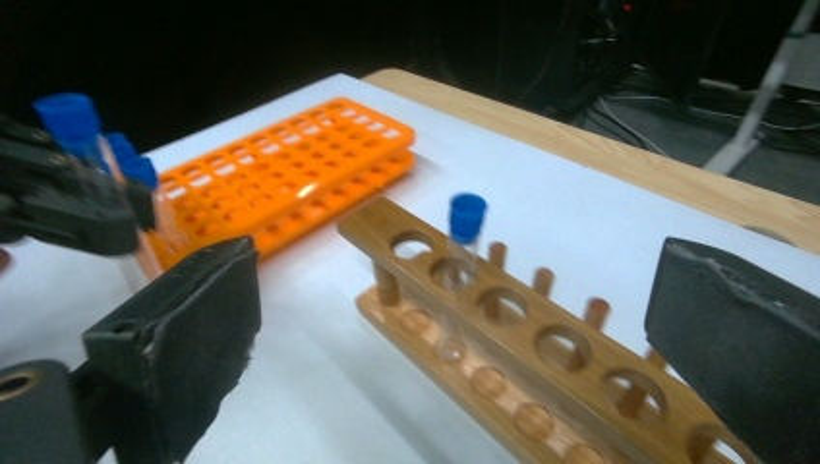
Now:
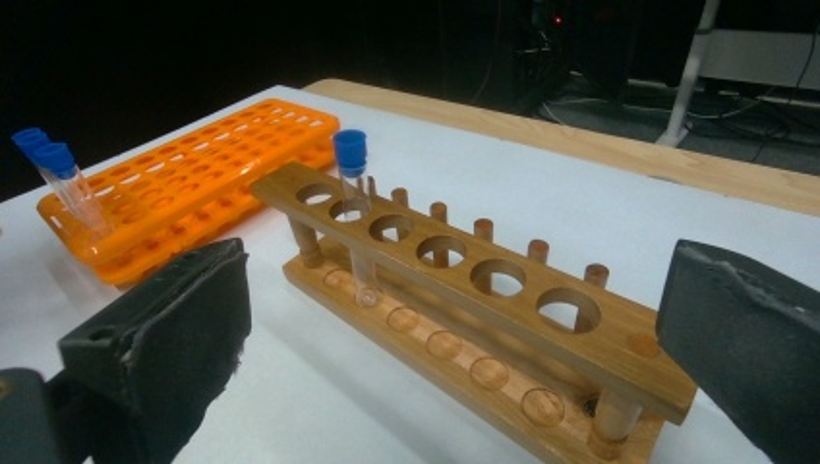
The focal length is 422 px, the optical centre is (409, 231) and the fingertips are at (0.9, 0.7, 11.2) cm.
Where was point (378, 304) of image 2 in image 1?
[460, 359]
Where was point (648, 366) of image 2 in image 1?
out of view
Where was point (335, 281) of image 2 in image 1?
[412, 324]
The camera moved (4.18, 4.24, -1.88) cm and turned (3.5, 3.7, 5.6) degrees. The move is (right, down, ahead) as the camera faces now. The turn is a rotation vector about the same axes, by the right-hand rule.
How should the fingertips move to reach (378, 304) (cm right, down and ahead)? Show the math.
Match in image 1: (460, 359)
Lens distortion: small
Corrected for the turn = (460, 359) rotated by (-3.5, -3.7, -5.6) degrees = (447, 382)
Shift in y = 382 - 304 = 78 px
Pixels from centre = 382 - 231 = 151 px
Depth = (focal length × move down - pixels from centre × move ahead) / shift = (422 × 4.24 - 151 × (-1.88)) / 78 = (1789.28 - (-283.88)) / 78 = 2073.16 / 78 = 26.6 cm
Right of the camera = (x - centre x) × depth / focal length = (378 - 409) × 26.6 / 422 = -2.0 cm
Down from the camera = (y - centre y) × depth / focal length = (304 - 231) × 26.6 / 422 = 4.6 cm
From the fingertips = (right, down, depth) - fingertips = (-2.0, 4.6, 26.6) - (0.9, 0.7, 11.2) = (-2.9, 3.9, 15.4) cm
Would the fingertips close on that exact spot? no
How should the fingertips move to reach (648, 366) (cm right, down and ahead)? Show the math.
Match in image 1: out of view, so can't triangulate
Depth ≈ 13.5 cm
Right of the camera = (x - centre x) × depth / focal length = (648 - 409) × 13.5 / 422 = 7.6 cm
Down from the camera = (y - centre y) × depth / focal length = (366 - 231) × 13.5 / 422 = 4.3 cm
From the fingertips = (right, down, depth) - fingertips = (7.6, 4.3, 13.5) - (0.9, 0.7, 11.2) = (6.7, 3.6, 2.3) cm
Would the fingertips close on that exact spot? no
